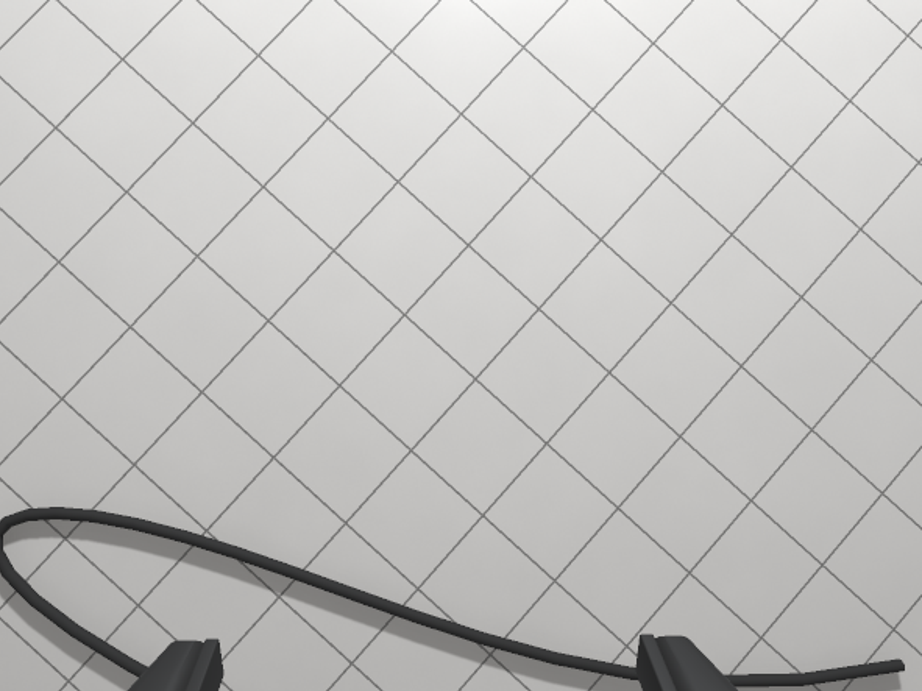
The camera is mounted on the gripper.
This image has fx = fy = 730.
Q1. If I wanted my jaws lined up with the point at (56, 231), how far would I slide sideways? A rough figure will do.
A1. left: 123 mm

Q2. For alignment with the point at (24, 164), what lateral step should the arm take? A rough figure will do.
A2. left: 135 mm

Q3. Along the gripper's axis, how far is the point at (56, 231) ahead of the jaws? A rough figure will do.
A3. 145 mm

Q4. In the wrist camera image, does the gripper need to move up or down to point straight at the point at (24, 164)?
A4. up

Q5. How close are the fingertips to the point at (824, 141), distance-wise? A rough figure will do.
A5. 230 mm

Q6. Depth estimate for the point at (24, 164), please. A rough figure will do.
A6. 244 mm

